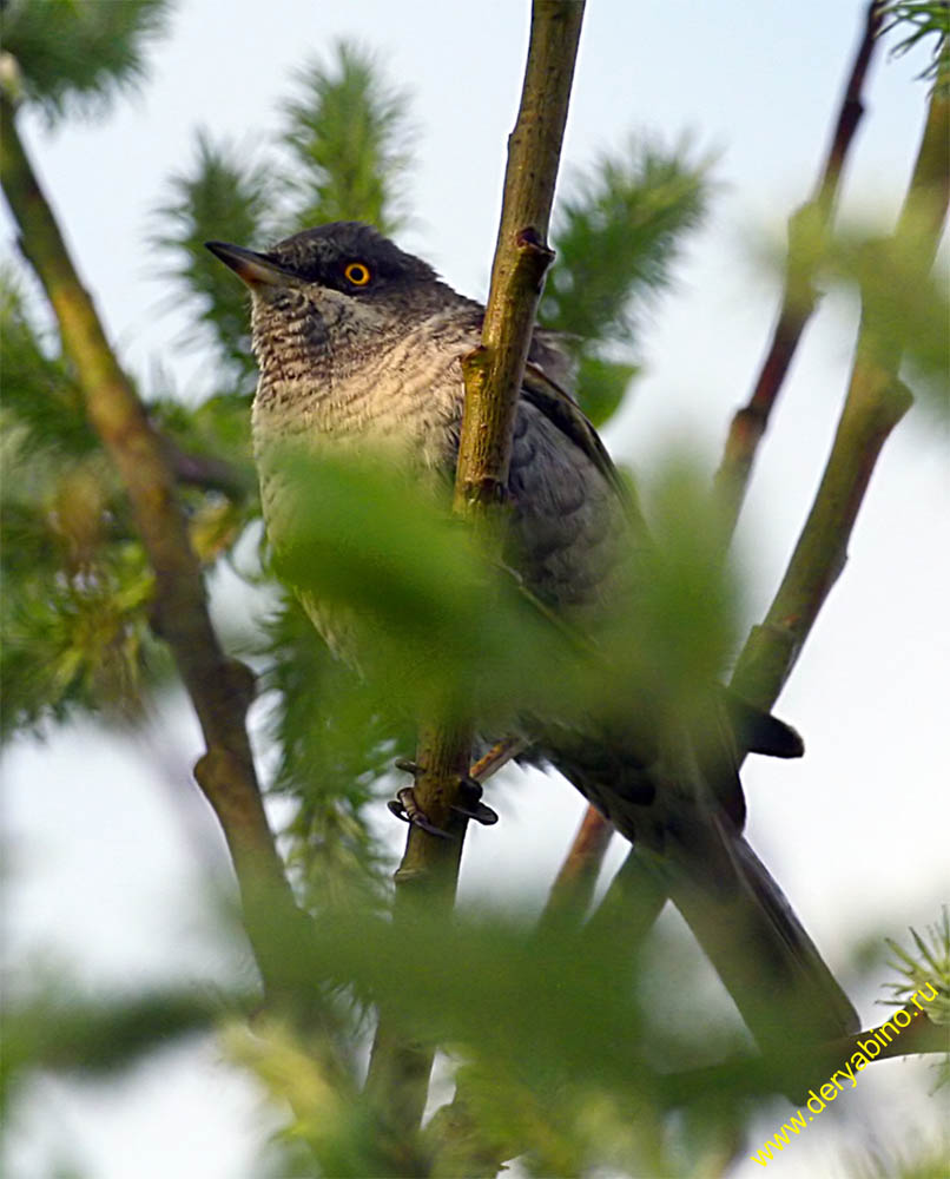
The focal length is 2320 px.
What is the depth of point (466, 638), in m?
0.188
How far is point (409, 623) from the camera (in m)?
0.187
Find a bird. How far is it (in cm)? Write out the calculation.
Location: (566, 552)
Opposite edges: (295, 234), (843, 1029)
Span in pixels = sqrt((843 - 295)^2 + (1029 - 234)^2) = 966 px
Physical span: about 15.0 cm
Distance from the camera = focal length * physical span / span in pixels = 2320 * 15.0 / 966 = 36.0 cm
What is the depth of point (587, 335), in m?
0.360
